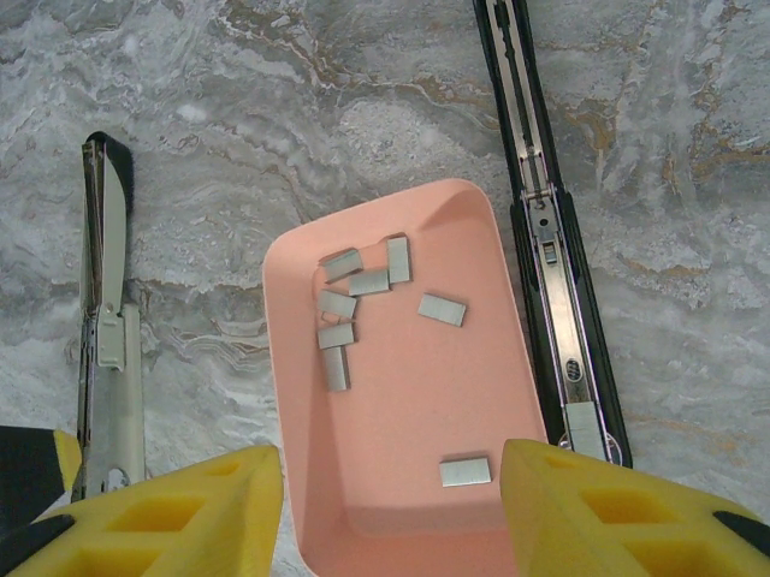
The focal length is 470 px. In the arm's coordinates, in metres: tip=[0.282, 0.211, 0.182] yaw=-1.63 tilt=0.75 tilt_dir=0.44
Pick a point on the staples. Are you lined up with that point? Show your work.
Staples: at (369, 281)
Spot straight below the gripper: (522, 413)
Error right in the picture ≈ -0.081 m
Error up in the picture ≈ 0.076 m
Picture right, in the arm's axes = (cos(yaw), sin(yaw)) = (cos(-1.63), sin(-1.63)) = (-0.059, -0.998)
Picture up, in the arm's axes = (-sin(yaw), cos(yaw)) = (0.998, -0.059)
Move = error right × picture right + error up × picture up = -0.081 × (-0.059, -0.998) + 0.076 × (0.998, -0.059) = (0.081, 0.076) m
Goal = tip + move = (0.282, 0.211) + (0.081, 0.076) = (0.363, 0.287) m
Distance to move = √(0.081² + 0.076²) = 0.111 m
Lined up (within 0.02 m)? 0.111 ≥ 0.02, so no
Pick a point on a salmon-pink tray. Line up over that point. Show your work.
Salmon-pink tray: at (397, 397)
Spot straight below the gripper: (522, 413)
Error right in the picture ≈ -0.069 m
Error up in the picture ≈ 0.009 m
Picture right, in the arm's axes = (cos(yaw), sin(yaw)) = (cos(-1.63), sin(-1.63)) = (-0.059, -0.998)
Picture up, in the arm's axes = (-sin(yaw), cos(yaw)) = (0.998, -0.059)
Move = error right × picture right + error up × picture up = -0.069 × (-0.059, -0.998) + 0.009 × (0.998, -0.059) = (0.013, 0.068) m
Goal = tip + move = (0.282, 0.211) + (0.013, 0.068) = (0.295, 0.279) m
Distance to move = √(0.013² + 0.068²) = 0.069 m
Lined up before the move (within 0.02 m)? 0.069 ≥ 0.02, so no
